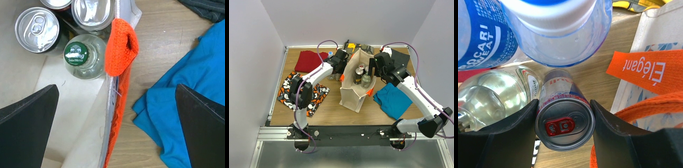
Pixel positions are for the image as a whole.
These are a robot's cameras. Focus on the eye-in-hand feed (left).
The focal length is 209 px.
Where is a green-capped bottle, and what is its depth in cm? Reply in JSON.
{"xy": [78, 55], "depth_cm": 22.6}
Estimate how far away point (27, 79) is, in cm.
36.5
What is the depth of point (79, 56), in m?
0.226
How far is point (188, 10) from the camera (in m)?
0.397
